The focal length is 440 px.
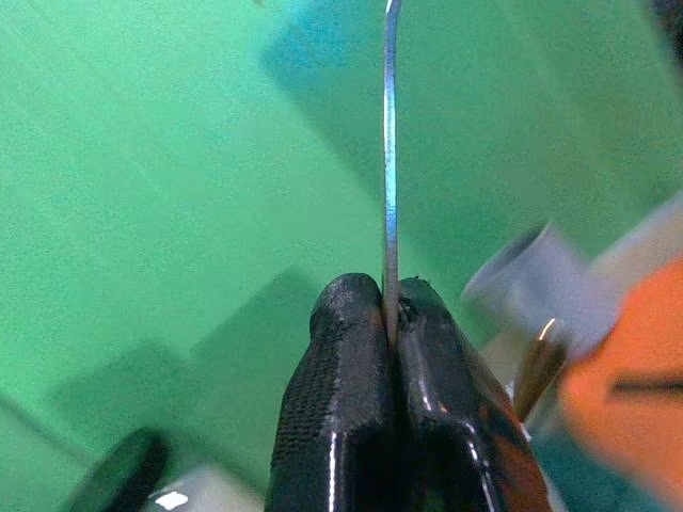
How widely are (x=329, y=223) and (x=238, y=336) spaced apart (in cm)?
12.0

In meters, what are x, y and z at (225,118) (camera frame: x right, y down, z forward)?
(-0.084, -0.098, 0.308)

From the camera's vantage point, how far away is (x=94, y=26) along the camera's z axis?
285 millimetres

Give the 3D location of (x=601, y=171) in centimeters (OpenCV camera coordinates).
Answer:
(20.2, -6.8, 34.0)

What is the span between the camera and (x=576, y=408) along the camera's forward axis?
0.287m

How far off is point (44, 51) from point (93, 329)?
0.662 feet

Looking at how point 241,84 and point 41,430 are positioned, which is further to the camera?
point 41,430

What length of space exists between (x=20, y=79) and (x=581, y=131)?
39.9 cm

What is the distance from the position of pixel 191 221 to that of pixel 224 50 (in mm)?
123

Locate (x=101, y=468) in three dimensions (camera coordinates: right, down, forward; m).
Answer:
(-0.205, 0.180, 0.368)

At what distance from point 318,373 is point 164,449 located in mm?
378

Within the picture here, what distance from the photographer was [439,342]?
6.7 cm

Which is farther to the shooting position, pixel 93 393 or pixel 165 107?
pixel 93 393

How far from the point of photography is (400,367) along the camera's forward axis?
6.9 cm

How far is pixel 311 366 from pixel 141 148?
11.59 inches

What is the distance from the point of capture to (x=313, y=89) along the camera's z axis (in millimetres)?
308

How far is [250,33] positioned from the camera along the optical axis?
0.295 metres

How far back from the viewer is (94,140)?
305 mm

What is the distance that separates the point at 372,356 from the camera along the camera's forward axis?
0.066 m

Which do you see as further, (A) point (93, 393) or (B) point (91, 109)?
(A) point (93, 393)

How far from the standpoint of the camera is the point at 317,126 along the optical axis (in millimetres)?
315
